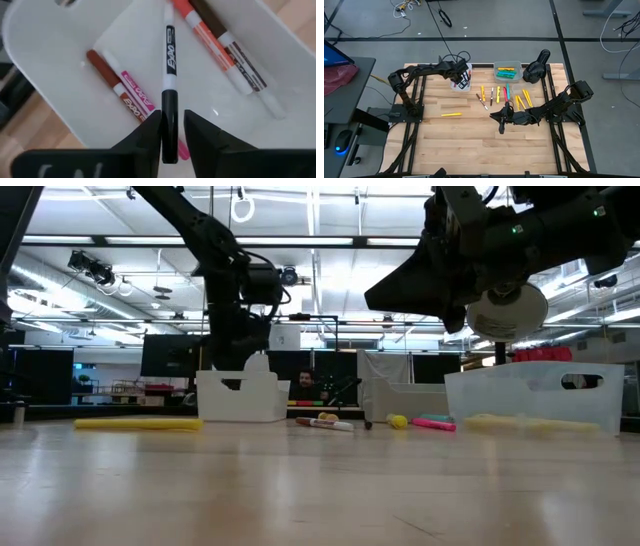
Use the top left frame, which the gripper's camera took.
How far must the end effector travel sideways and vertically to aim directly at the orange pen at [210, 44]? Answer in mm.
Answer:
36 millimetres right / 45 millimetres up
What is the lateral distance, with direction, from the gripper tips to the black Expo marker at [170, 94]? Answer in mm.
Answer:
4 millimetres left
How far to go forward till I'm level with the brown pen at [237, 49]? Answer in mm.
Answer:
52 millimetres
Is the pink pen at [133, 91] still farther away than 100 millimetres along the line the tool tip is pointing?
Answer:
no
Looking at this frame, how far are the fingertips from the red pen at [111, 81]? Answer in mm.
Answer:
77 millimetres
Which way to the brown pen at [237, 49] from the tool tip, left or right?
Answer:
right
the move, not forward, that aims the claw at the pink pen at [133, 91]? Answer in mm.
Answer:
35 millimetres left / 2 millimetres up
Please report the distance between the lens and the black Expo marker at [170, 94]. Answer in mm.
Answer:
96 millimetres
